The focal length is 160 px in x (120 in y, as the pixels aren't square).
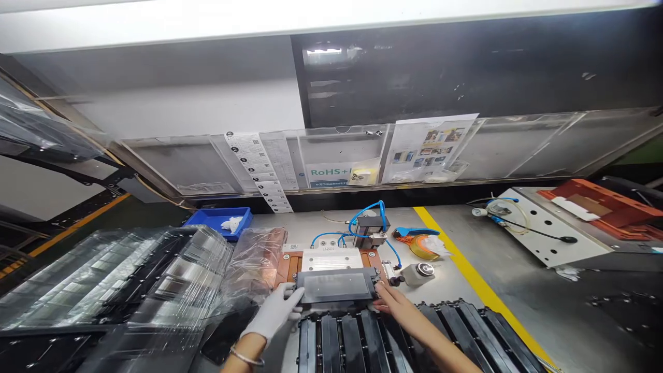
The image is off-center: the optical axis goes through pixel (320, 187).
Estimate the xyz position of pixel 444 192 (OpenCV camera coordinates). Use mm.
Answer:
(1197, 66, 1582)

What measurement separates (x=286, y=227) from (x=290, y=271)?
27.1cm

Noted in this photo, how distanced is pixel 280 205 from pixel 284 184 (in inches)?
6.62

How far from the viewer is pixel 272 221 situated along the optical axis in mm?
757

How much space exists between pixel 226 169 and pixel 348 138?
42.9 cm

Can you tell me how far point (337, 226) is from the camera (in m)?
0.718

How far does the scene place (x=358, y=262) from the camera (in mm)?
457

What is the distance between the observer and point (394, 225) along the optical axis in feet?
2.250

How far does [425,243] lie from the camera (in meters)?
0.561

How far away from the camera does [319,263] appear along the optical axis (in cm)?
45.9

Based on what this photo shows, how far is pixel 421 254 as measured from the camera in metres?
0.560

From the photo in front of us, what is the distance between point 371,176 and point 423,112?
27.1 cm

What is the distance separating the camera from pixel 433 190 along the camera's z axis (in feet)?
5.230

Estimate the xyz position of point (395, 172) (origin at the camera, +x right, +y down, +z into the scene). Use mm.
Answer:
(267, -68, 580)

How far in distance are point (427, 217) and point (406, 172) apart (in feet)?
1.134

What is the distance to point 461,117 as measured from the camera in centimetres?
42.9

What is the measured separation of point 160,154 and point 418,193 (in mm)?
1816

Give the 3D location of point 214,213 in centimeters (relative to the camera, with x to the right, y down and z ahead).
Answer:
(-51.8, 17.3, 80.1)
